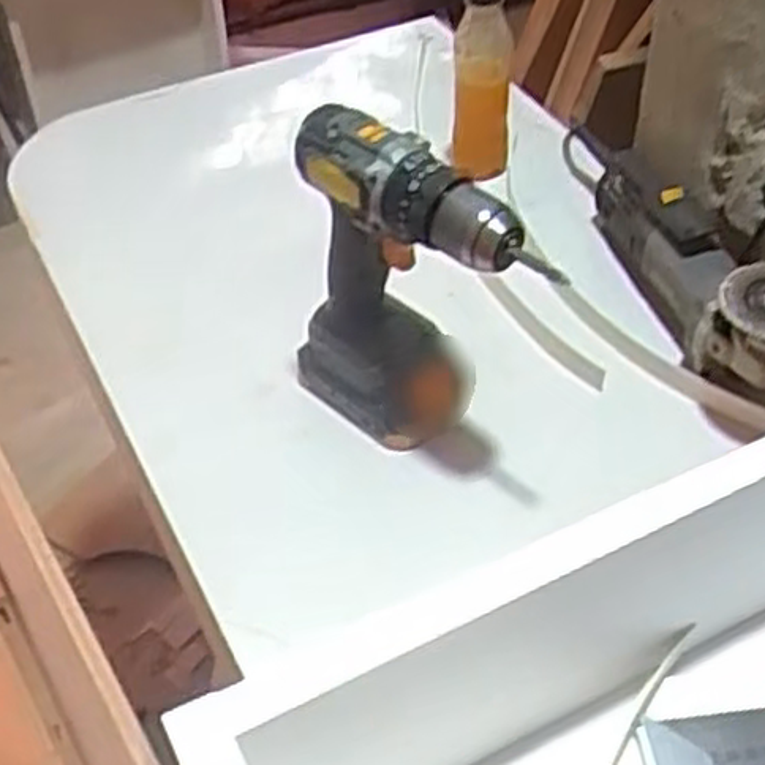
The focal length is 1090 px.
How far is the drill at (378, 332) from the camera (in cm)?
70.4
